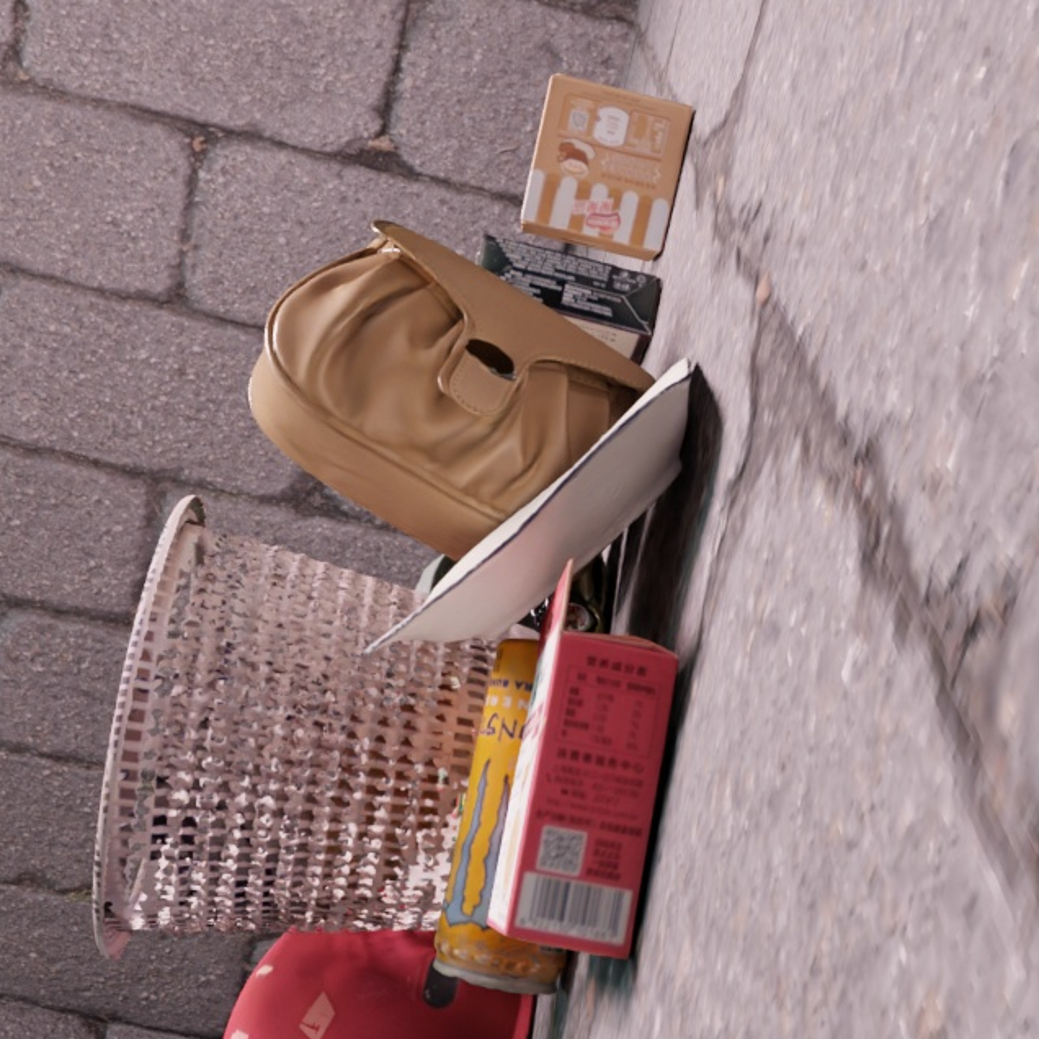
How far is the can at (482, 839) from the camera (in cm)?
64.8
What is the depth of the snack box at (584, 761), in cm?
54.3
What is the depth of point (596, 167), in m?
0.94
